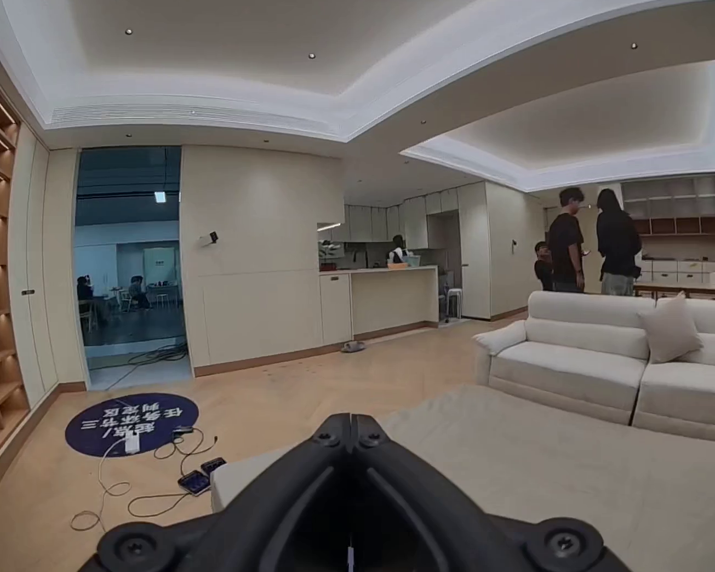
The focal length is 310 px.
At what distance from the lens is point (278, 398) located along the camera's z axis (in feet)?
7.825

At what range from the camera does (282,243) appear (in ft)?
10.833

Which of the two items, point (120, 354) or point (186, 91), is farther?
point (120, 354)

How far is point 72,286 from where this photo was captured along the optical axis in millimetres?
2044

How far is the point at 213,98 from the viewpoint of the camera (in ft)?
7.689

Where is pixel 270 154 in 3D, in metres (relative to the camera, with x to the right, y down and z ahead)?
(-0.951, -1.454, 3.157)

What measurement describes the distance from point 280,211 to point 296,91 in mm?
1276

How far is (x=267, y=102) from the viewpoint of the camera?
258.4 cm

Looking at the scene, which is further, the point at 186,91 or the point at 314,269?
the point at 314,269

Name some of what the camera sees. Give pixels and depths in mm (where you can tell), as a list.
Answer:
- round blue floor mat [131, 426]: 1674 mm
- cream sofa [641, 373]

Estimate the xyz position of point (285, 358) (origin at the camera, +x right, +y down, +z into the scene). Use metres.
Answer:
(-0.805, 0.812, 3.366)

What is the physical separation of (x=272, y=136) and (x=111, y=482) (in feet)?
10.108

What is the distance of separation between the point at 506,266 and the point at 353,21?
4709 millimetres

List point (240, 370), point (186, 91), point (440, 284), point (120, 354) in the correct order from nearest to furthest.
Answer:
1. point (186, 91)
2. point (240, 370)
3. point (120, 354)
4. point (440, 284)

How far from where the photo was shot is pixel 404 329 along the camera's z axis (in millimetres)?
4637

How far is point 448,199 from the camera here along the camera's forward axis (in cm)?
554.4

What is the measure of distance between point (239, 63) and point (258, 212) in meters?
1.539

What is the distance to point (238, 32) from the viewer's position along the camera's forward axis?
159.9cm
